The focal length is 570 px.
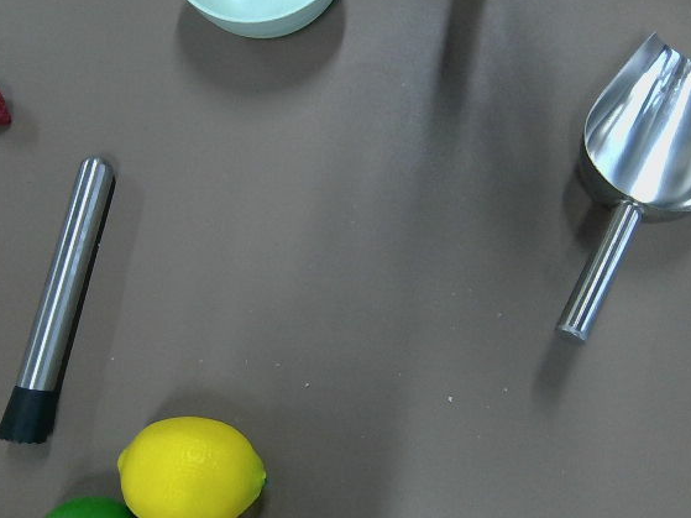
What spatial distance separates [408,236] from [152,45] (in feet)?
0.847

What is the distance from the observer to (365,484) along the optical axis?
14.77 inches

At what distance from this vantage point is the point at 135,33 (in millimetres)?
461

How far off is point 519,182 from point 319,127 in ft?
0.498

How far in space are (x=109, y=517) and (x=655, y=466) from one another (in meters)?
0.343

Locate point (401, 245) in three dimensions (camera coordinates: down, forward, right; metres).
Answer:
(-0.010, 0.405, 0.039)

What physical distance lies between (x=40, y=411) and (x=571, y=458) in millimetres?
354

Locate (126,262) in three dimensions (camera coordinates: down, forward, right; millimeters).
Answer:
(3, 422, -162)

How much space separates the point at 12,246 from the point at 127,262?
93mm

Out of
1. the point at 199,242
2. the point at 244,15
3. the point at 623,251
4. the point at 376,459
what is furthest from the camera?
the point at 244,15

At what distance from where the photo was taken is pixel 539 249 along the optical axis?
1.300 feet

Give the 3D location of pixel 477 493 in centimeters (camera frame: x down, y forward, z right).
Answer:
(15.1, 36.8, 8.5)

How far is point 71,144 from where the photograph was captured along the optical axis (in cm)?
44.6

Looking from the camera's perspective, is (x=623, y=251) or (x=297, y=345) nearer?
(x=623, y=251)

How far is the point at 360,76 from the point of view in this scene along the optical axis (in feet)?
1.428

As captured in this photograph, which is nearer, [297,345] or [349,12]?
[297,345]

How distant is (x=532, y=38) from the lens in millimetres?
429

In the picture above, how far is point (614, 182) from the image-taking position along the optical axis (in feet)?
1.218

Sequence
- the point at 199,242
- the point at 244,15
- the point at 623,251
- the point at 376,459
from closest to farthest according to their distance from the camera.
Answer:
1. the point at 623,251
2. the point at 376,459
3. the point at 199,242
4. the point at 244,15

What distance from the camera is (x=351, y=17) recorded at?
0.446 metres

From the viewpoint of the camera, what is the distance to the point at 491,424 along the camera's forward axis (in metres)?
0.376

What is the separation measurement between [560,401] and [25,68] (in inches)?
18.93

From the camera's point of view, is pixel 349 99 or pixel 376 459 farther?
pixel 349 99
